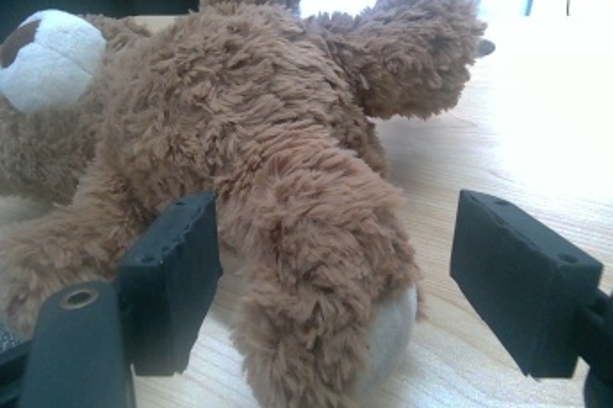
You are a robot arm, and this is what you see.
[INFO] the bear at x=264, y=132 distance from the white muzzle at x=50, y=56 (m): 0.147
[INFO] true width of the white muzzle at x=50, y=56 (m): 0.051
[INFO] estimated depth of the bear at x=264, y=132 (m): 0.171
